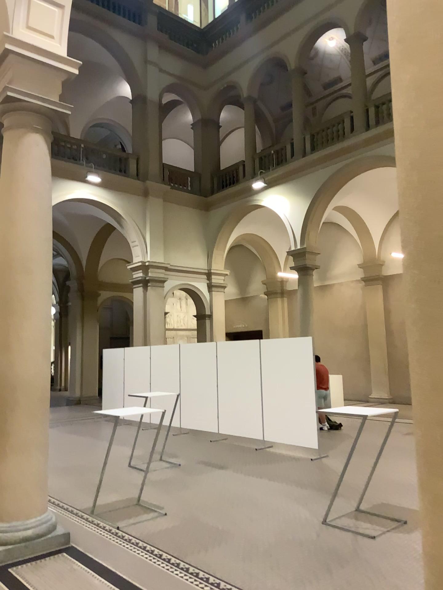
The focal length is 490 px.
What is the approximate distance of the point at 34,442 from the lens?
4.50 metres

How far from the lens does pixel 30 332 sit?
4.56 metres

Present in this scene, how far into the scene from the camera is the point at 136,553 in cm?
410

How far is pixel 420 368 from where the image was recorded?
1457mm

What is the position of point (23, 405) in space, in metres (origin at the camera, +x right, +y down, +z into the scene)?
(-1.79, 1.06, 4.45)

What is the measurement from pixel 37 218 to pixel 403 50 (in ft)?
13.1

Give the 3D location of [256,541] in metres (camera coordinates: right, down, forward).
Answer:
(0.31, 2.24, 4.34)

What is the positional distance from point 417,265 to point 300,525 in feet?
13.0

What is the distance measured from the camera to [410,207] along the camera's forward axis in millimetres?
1548

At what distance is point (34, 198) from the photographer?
4.81m

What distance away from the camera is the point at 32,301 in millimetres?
4621

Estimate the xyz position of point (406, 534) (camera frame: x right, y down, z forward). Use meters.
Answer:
(1.67, 2.21, 4.41)

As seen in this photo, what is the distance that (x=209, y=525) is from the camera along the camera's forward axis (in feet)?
15.4

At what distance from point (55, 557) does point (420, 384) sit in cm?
380

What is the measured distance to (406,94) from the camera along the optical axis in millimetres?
1588
